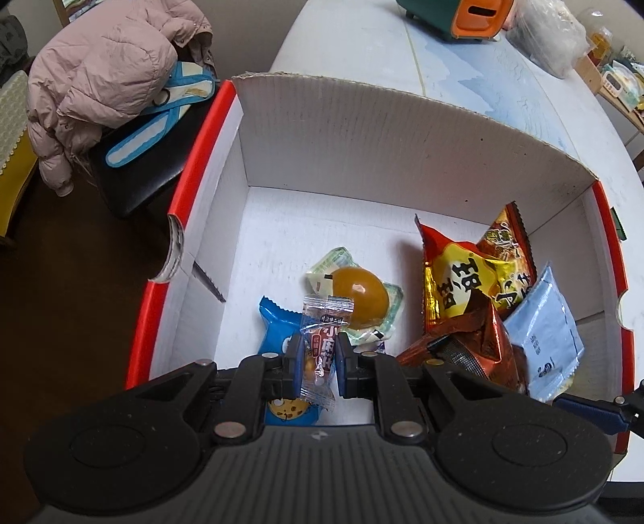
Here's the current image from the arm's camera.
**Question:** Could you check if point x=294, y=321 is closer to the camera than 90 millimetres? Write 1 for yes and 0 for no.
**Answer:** 0

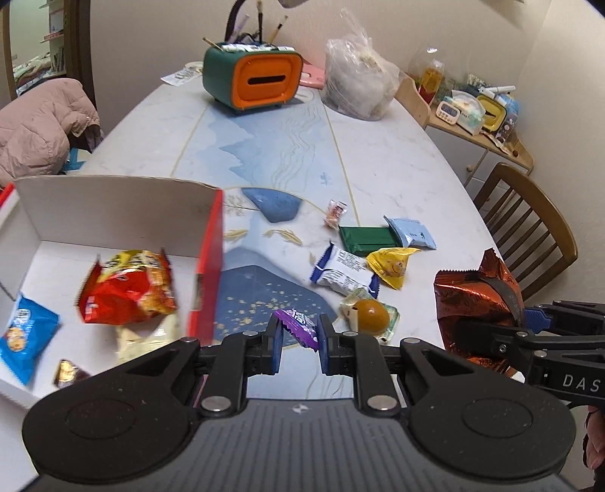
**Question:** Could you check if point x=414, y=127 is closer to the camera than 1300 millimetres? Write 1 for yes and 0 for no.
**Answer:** 1

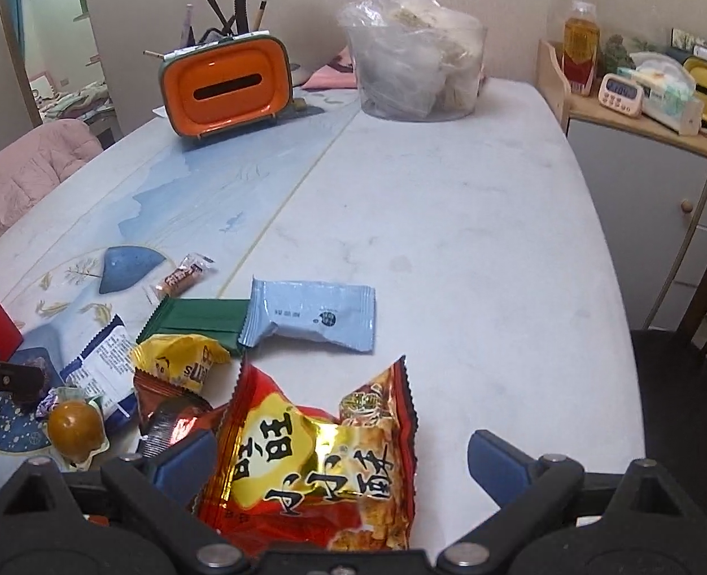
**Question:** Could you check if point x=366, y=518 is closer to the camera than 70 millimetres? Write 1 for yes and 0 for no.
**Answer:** 0

